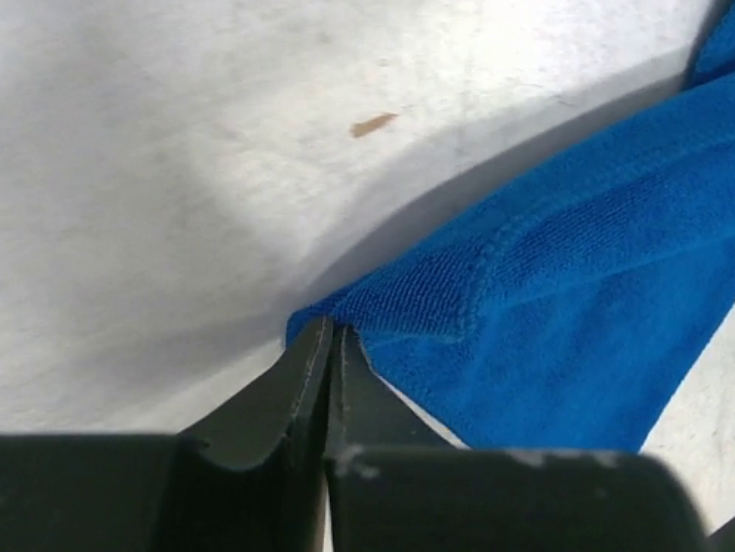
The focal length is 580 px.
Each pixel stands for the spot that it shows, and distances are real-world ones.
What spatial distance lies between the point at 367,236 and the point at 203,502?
11.9cm

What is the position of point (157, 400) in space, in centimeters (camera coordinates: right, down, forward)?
(-5.5, 3.2, 15.0)

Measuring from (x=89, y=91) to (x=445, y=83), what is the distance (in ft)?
0.279

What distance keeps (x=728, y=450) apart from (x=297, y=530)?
0.333 m

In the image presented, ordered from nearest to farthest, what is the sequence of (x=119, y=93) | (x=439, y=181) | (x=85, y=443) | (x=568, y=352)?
(x=85, y=443)
(x=119, y=93)
(x=439, y=181)
(x=568, y=352)

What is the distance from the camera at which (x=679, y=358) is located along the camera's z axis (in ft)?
0.813

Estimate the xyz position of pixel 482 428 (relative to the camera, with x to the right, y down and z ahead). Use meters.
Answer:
(0.041, 0.054, 0.209)

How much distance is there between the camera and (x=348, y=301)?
0.512 feet

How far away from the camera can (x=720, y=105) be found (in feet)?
0.599

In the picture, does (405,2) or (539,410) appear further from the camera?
(539,410)

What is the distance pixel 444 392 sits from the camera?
7.58 inches

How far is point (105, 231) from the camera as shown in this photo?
0.126 meters

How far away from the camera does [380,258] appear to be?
0.164 metres

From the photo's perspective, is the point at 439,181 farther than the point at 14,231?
Yes

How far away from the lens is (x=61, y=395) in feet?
0.451

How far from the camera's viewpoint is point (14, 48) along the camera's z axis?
0.343 ft

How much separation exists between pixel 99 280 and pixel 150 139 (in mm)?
34

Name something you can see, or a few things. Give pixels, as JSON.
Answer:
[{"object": "towel", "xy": [592, 292]}]
